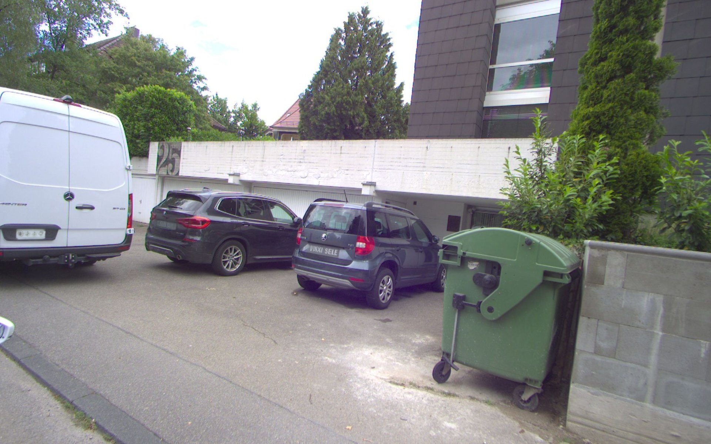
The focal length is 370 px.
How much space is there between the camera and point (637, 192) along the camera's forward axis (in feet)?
13.7

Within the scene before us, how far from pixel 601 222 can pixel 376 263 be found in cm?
297

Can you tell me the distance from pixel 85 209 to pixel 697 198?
25.0 ft

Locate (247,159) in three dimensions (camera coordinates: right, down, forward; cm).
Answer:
(-374, -239, 1248)

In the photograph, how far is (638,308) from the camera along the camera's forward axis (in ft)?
8.50

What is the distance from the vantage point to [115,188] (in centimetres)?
583

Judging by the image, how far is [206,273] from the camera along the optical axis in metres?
7.30

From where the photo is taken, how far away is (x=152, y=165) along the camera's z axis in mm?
15410

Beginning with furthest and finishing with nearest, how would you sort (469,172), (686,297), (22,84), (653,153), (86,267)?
1. (22,84)
2. (469,172)
3. (86,267)
4. (653,153)
5. (686,297)

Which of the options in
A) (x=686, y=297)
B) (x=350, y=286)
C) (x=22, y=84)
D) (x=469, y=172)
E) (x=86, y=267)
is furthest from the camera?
(x=22, y=84)

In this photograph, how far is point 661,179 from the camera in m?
4.05

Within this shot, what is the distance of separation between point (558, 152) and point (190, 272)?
21.7ft

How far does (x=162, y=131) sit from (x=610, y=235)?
1648 centimetres

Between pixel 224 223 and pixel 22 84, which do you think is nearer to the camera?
pixel 224 223

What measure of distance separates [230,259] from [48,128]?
341 cm

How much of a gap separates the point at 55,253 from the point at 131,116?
44.0 ft

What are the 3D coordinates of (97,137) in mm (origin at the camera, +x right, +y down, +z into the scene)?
(-3967, -1390, 5596)

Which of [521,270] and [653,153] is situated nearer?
[521,270]

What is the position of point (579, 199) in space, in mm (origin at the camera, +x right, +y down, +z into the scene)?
(2538, -353, 4167)

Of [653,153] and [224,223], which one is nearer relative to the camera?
[653,153]

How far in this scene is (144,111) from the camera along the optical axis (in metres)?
15.5

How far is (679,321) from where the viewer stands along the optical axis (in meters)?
2.50

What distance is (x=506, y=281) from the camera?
9.68 feet
